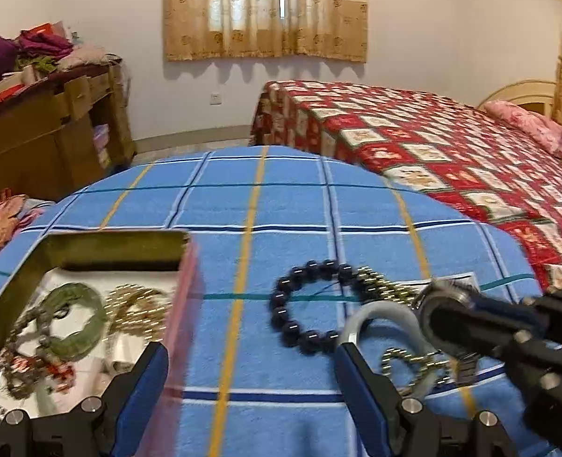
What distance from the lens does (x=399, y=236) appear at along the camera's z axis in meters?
0.262

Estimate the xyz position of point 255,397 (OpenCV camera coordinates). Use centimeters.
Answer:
(-1.3, 9.7, 14.6)

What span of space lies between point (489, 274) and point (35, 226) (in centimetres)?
49.8

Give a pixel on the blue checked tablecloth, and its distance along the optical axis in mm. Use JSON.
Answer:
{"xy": [255, 211], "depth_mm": 290}

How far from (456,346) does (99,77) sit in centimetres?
182.3

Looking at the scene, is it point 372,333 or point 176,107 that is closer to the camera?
point 372,333

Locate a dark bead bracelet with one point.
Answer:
[305, 307]

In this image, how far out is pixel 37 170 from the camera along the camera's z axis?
843 mm

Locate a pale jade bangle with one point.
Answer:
[374, 313]

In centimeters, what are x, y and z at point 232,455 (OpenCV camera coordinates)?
(-2.3, 11.8, 11.5)

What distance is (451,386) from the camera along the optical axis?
148 mm

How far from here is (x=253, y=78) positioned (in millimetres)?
2003

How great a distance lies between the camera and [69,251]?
20.3 centimetres

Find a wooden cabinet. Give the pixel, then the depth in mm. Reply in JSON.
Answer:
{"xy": [46, 136], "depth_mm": 791}

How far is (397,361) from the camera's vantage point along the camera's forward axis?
0.544 ft

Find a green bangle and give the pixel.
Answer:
(74, 319)

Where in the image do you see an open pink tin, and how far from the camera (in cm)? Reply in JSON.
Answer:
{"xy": [13, 286], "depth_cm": 14.8}

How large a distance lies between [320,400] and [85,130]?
136.1 cm

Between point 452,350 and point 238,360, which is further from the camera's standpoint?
point 238,360

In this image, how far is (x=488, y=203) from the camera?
364 mm

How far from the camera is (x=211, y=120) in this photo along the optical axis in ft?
6.961

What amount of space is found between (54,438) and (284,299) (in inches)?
6.66

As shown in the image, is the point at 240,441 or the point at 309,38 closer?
the point at 240,441
